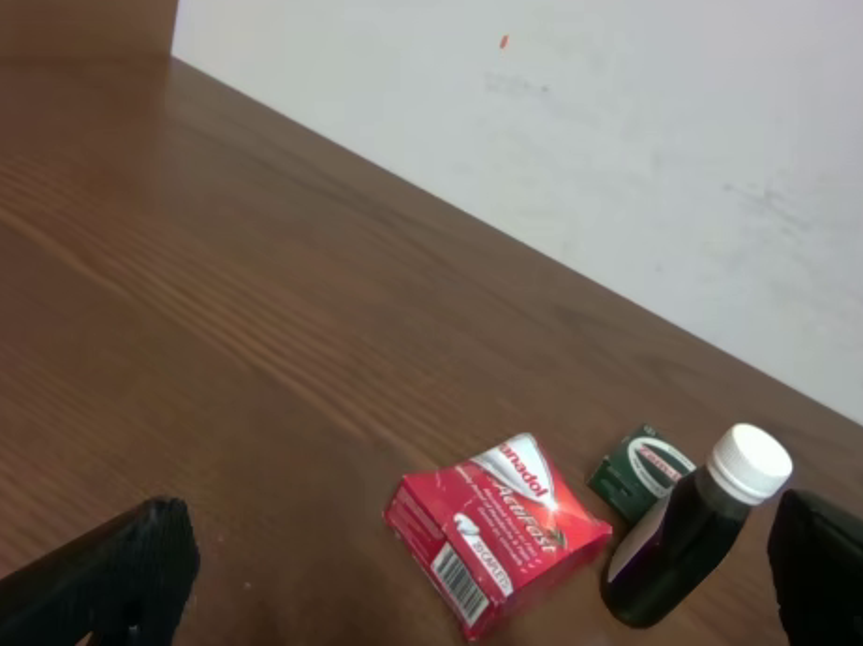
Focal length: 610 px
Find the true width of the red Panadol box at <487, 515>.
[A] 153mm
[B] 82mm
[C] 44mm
[B] 82mm
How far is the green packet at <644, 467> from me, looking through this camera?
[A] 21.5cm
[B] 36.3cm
[B] 36.3cm
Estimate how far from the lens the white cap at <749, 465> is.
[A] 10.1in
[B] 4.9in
[A] 10.1in
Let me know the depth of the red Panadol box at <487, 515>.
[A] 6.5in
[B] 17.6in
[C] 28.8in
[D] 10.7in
[D] 10.7in
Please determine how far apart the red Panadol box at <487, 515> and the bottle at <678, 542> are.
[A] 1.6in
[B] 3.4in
[B] 3.4in
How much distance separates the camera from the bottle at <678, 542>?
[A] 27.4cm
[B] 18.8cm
[A] 27.4cm
